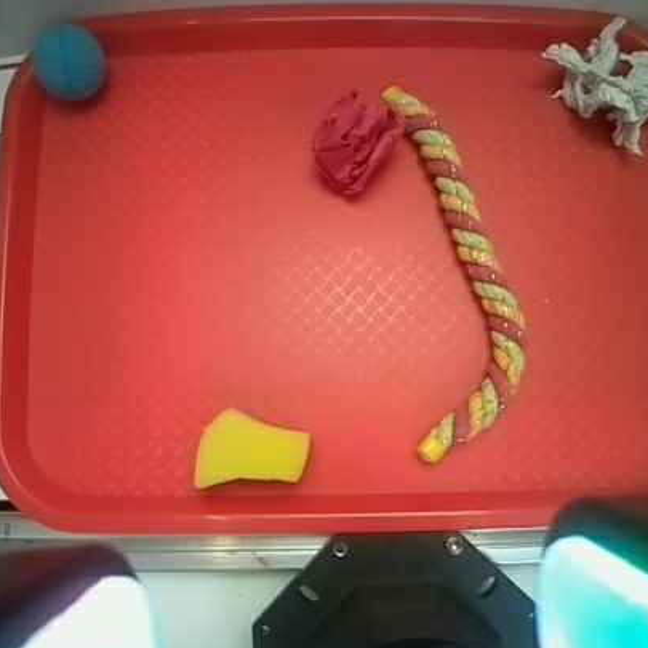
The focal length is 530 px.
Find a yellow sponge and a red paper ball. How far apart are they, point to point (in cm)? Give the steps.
Yellow sponge: pixel (252, 450), depth ≈ 28.3 cm
Red paper ball: pixel (351, 140), depth ≈ 28.5 cm
Gap in the image plane ≈ 17.7 cm
Depth gap = 28.5 - 28.3 = 0.2 cm
Straight-line distance = √(gap in the image plane² + depth gap²) = √(17.7² + 0.2²) = 17.7 cm
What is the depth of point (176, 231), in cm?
30.6
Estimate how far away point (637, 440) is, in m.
0.299
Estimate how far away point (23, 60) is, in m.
0.318
